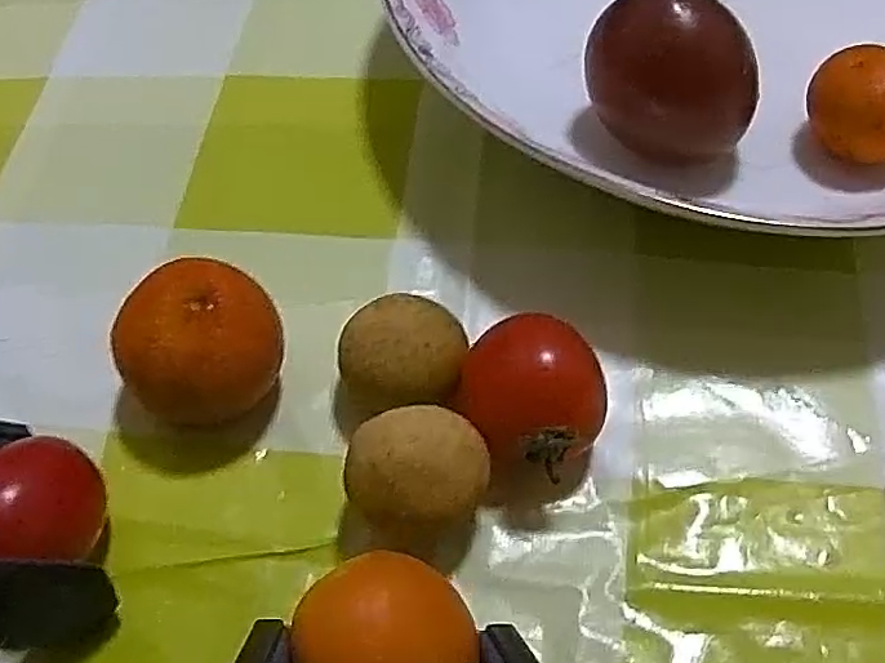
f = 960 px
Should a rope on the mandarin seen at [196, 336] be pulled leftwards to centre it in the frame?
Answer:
No.
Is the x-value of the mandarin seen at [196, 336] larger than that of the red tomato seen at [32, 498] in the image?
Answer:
Yes.
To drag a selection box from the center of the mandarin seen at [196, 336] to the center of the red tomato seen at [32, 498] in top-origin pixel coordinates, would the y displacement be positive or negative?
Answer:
Positive.
